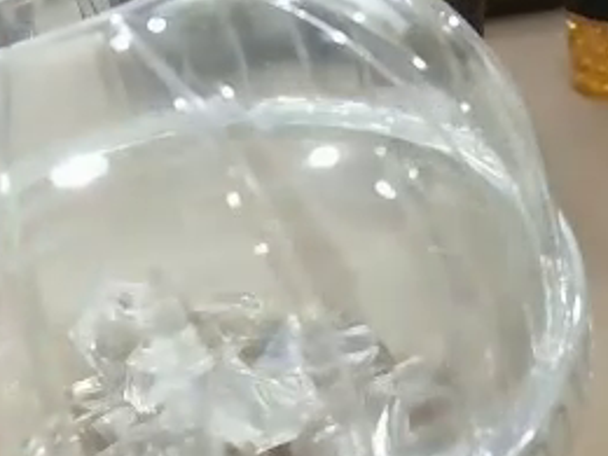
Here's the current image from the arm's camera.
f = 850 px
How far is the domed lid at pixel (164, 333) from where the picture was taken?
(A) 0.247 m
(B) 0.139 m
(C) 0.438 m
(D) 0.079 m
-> (D) 0.079 m
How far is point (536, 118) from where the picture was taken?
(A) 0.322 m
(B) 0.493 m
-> (B) 0.493 m
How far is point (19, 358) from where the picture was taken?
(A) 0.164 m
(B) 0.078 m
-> (B) 0.078 m
